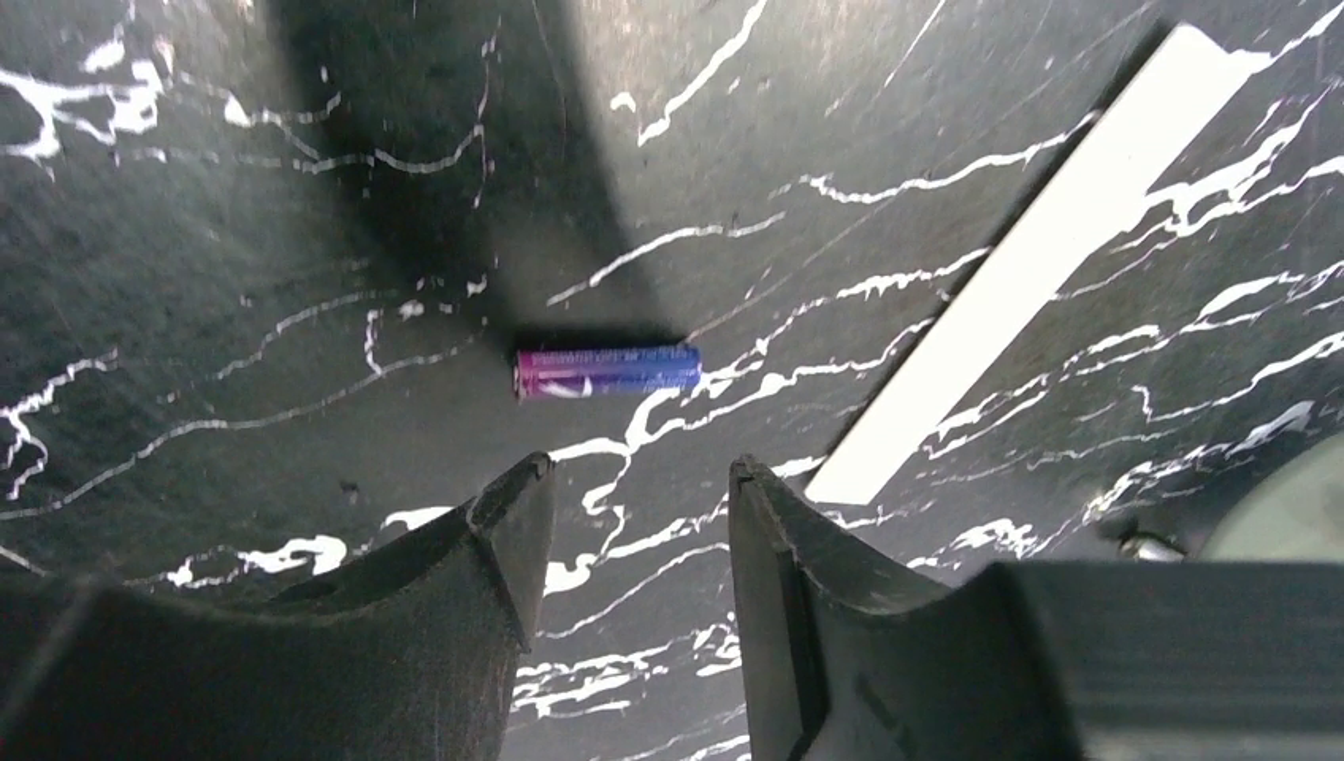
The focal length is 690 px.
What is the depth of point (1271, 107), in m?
0.171
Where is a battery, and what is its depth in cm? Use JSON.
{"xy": [595, 371], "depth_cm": 15.2}
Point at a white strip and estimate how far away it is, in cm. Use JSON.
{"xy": [1084, 210], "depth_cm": 17.4}
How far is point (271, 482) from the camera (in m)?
0.156
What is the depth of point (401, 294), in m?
0.134
